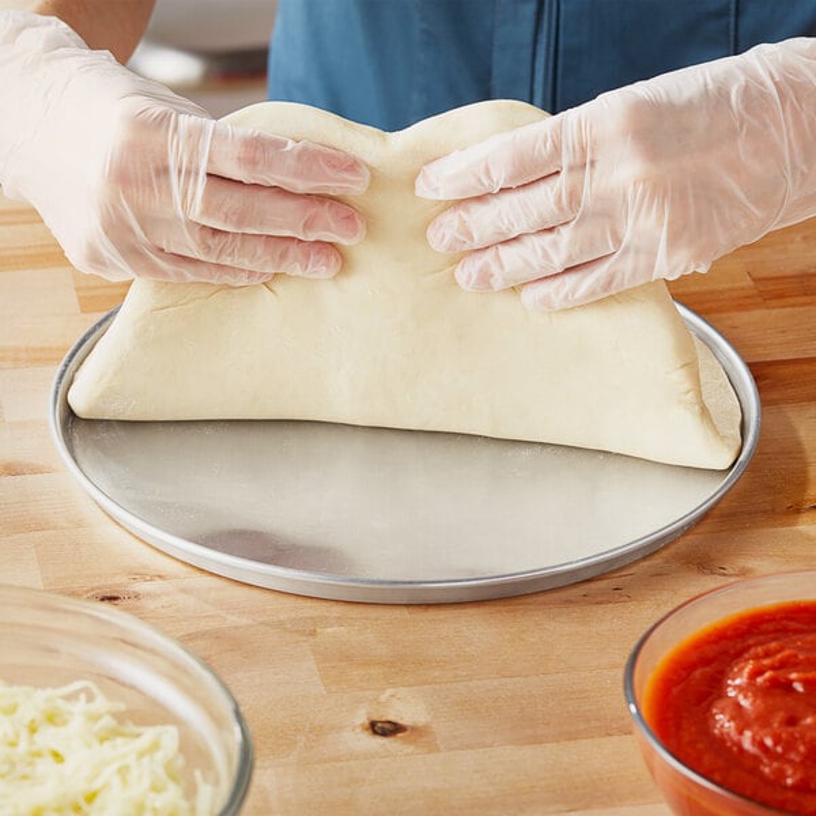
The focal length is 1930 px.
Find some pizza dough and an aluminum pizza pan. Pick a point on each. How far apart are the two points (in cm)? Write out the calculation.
Pizza dough: pixel (411, 331), depth ~ 94.9 cm
Aluminum pizza pan: pixel (388, 501), depth ~ 91.5 cm
Offset across the image ~ 8.3 cm
Depth offset = 94.9 - 91.5 = 3.4 cm
Straight-line distance = sqrt(offset across the image**2 + depth offset**2) = sqrt(8.3**2 + 3.4**2) = 9.0 cm
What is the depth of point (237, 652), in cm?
82.6
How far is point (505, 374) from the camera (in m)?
0.954
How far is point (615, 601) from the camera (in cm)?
85.5
